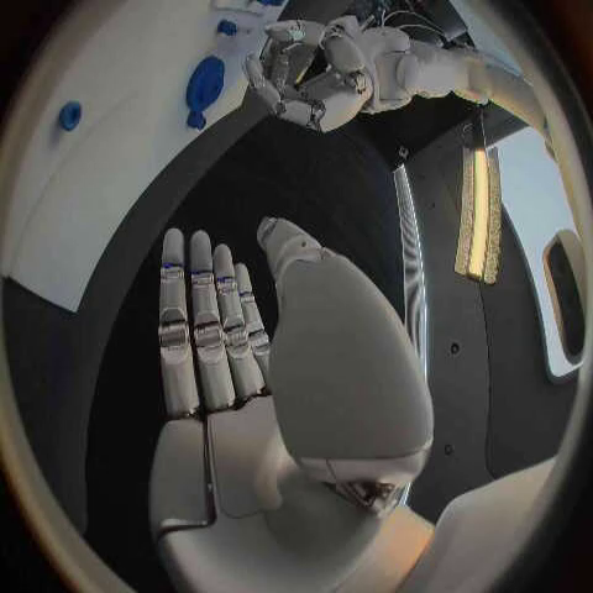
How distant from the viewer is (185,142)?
0.551 feet

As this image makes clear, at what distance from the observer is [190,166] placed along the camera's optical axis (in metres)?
0.227

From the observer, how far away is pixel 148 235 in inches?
8.04

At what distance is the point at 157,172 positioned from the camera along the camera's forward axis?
14.6 cm

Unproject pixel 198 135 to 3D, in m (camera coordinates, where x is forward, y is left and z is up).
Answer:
(0.182, 0.142, 0.195)

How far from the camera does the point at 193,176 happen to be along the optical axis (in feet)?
0.841

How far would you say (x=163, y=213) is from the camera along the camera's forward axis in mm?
220

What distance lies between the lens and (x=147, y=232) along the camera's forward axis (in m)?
0.198

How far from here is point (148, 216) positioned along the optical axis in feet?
0.596

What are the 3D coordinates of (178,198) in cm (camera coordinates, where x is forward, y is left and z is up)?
(24.5, 21.0, 14.5)

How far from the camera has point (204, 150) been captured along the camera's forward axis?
23.7cm
